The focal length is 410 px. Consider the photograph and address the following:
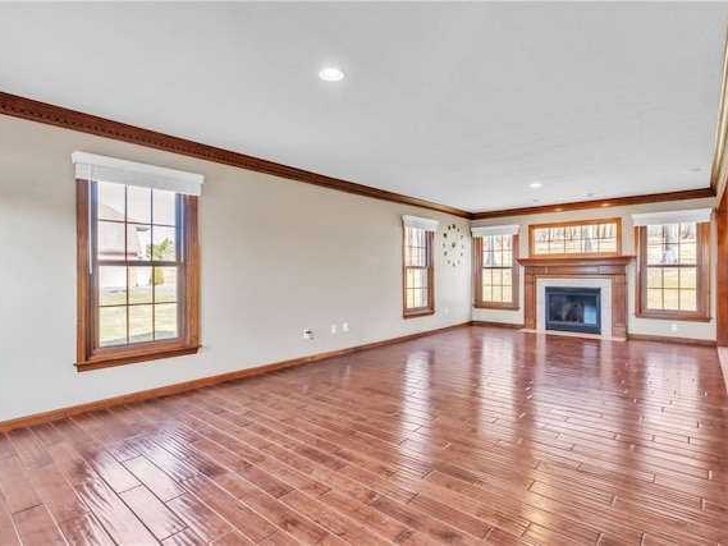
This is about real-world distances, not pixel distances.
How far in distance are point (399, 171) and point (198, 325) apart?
2946mm

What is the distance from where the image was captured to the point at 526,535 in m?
1.78

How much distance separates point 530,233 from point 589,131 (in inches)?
175

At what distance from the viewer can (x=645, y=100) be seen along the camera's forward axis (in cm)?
290

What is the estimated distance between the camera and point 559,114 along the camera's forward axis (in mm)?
3181

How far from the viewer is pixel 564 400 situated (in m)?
3.54

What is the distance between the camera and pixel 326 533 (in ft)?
6.05

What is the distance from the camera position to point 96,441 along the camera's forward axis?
2866mm

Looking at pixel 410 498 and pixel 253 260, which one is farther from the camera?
pixel 253 260

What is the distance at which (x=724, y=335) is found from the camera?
5.72 m

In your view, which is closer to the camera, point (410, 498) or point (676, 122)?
point (410, 498)

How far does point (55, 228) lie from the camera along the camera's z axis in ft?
10.8

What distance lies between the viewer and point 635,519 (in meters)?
1.85

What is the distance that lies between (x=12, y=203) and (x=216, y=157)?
1.73m

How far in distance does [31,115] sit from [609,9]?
154 inches

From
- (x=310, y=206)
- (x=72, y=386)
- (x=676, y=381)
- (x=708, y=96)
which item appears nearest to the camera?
(x=708, y=96)

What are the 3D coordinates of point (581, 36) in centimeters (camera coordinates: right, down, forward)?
(118, -128, 215)

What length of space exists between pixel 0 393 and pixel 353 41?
137 inches

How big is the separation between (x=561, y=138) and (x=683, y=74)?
1246mm

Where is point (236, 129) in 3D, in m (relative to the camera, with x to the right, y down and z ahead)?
(-1.14, -1.29, 3.69)

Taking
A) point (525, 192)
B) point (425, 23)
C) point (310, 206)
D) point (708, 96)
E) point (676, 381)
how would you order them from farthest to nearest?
point (525, 192), point (310, 206), point (676, 381), point (708, 96), point (425, 23)

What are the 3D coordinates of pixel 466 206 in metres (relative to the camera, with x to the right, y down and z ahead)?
(1.94, -1.26, 7.58)

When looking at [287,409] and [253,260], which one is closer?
[287,409]
